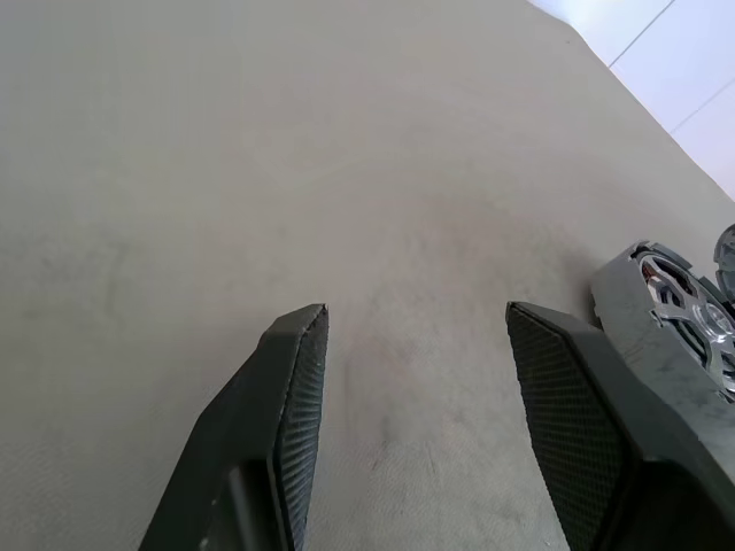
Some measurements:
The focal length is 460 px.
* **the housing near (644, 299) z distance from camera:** 16.4 cm
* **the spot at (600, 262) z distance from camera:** 21.8 cm
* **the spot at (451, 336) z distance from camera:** 14.3 cm
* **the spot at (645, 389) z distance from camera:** 6.3 cm
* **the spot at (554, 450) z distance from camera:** 8.2 cm
